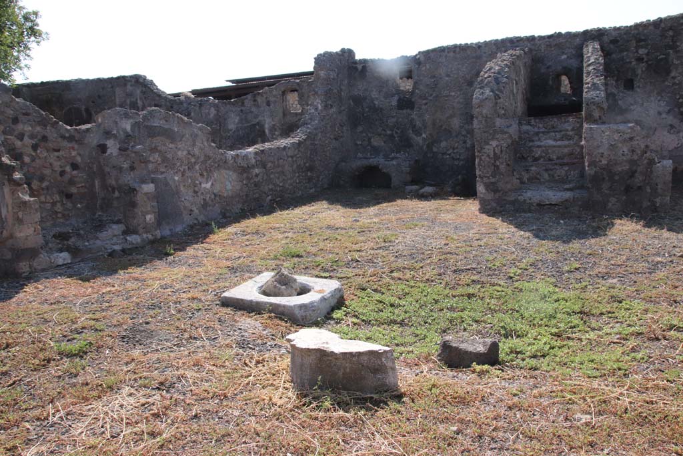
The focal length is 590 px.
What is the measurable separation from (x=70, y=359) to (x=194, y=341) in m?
0.90

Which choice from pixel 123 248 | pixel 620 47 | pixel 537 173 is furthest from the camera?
pixel 620 47

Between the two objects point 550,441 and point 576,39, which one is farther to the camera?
point 576,39

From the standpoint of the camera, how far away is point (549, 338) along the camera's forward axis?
4.77m

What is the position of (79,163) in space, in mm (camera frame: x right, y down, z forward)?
(-3469, -855, 7746)

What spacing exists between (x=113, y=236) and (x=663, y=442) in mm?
6550

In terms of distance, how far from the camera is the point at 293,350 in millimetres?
3914

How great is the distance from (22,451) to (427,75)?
11.7 m

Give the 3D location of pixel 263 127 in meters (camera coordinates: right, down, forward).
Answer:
(-2.00, -2.58, 15.09)

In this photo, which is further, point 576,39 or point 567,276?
point 576,39

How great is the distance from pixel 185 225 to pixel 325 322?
4266 mm

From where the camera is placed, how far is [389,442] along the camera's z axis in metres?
3.23

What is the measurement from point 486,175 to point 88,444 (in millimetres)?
7201

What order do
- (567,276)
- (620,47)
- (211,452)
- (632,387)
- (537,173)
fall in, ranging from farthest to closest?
(620,47)
(537,173)
(567,276)
(632,387)
(211,452)

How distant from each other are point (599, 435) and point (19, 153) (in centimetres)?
697

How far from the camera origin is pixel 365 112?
14.1 meters

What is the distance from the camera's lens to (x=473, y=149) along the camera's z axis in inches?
508

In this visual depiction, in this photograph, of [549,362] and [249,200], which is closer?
[549,362]

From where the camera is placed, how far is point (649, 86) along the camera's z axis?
11.4 m

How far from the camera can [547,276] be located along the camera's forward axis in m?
6.16

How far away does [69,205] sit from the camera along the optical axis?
764 cm

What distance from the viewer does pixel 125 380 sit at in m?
3.97

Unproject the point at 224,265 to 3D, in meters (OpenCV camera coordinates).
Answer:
(-1.37, 0.44, 6.87)
